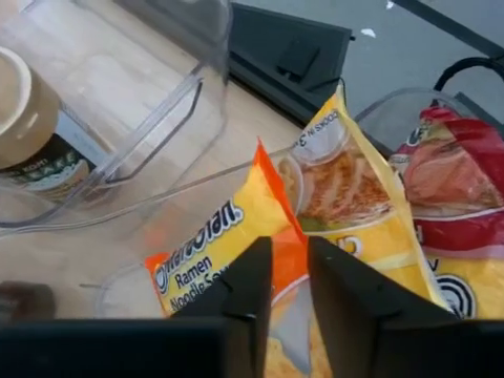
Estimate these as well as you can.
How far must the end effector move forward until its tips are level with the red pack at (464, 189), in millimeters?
38 mm in the pointing direction.
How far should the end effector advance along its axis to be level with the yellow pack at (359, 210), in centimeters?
The yellow pack at (359, 210) is 4.0 cm ahead.
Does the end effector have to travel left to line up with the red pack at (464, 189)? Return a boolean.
False
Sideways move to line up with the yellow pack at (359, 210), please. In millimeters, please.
Close to 35 mm right.
